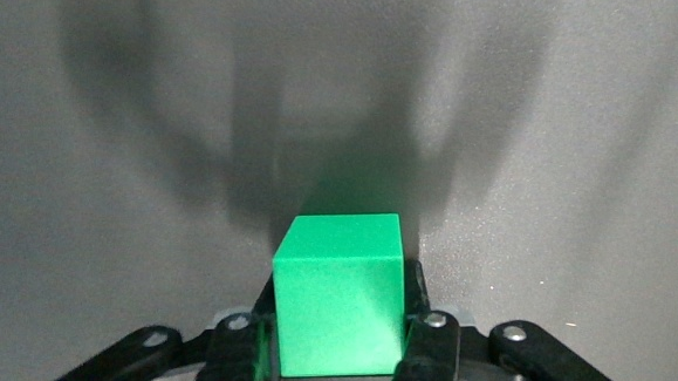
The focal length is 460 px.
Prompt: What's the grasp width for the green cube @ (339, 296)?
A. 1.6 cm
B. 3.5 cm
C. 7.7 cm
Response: B. 3.5 cm

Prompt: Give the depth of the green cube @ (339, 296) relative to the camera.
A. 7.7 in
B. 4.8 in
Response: B. 4.8 in

